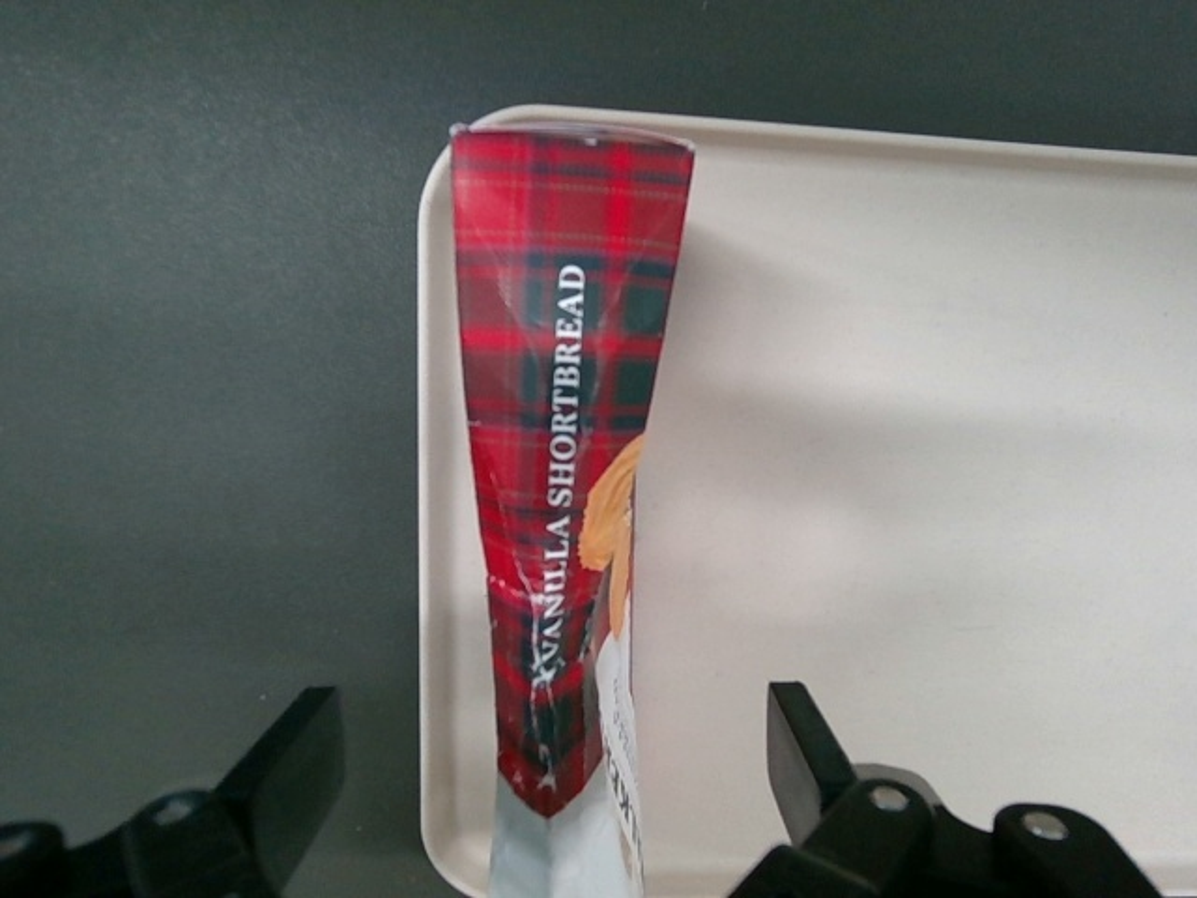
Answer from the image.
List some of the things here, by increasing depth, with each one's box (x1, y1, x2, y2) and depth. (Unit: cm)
- red plaid shortbread package: [453, 127, 694, 898], 12.1 cm
- white plastic tray: [419, 107, 1197, 898], 24.6 cm

